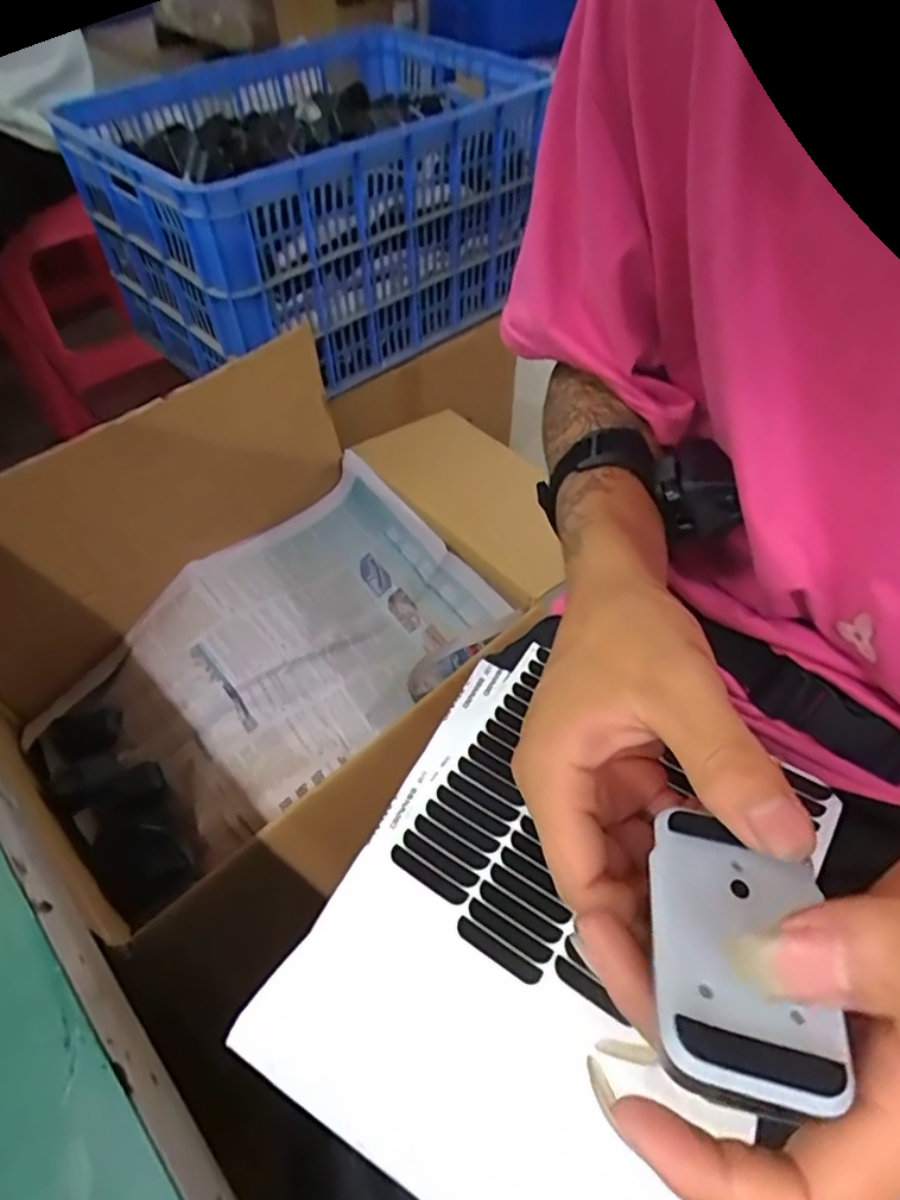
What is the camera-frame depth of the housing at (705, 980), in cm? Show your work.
Edges: (709, 816), (753, 1112)
Physical size across the view ≈ 7.7 cm
Size in pixels = √((753 - 709)² + (1112 - 816)²) = 299 px
Focal length ≈ 660 px
Depth = focal length · physical size / size in pixels = 660 · 7.7 / 299 = 17.0 cm
